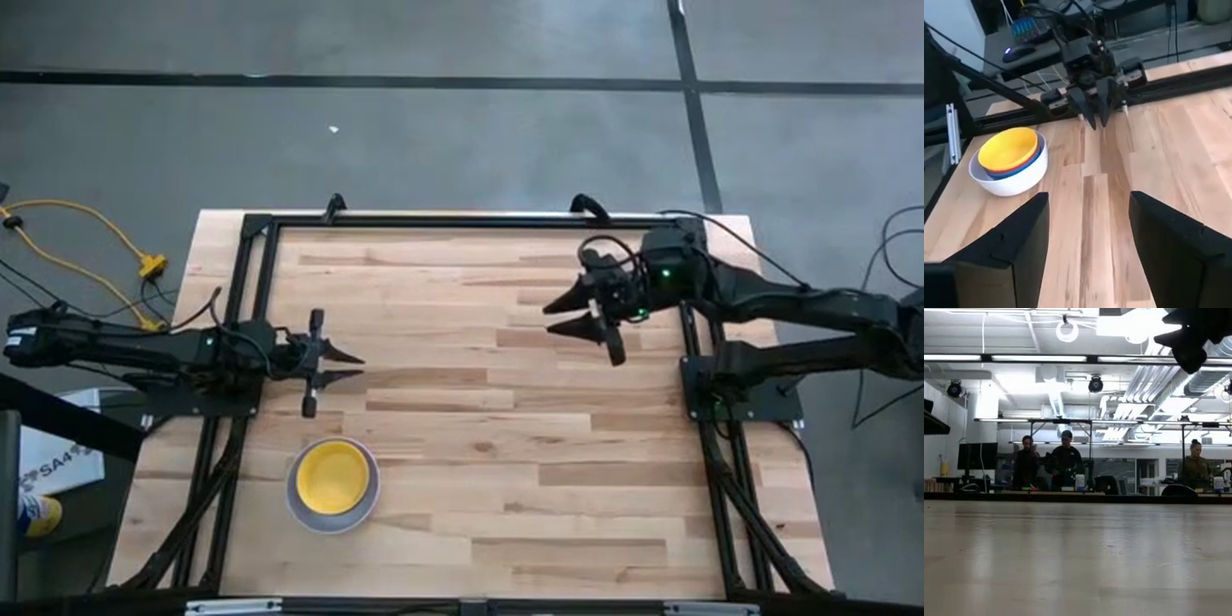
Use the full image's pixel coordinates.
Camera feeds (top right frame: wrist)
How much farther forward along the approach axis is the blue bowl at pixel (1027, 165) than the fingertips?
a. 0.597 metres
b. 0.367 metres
b.
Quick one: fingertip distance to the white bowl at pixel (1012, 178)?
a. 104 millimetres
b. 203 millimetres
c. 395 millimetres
c.
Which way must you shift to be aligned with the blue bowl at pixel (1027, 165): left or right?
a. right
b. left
b.
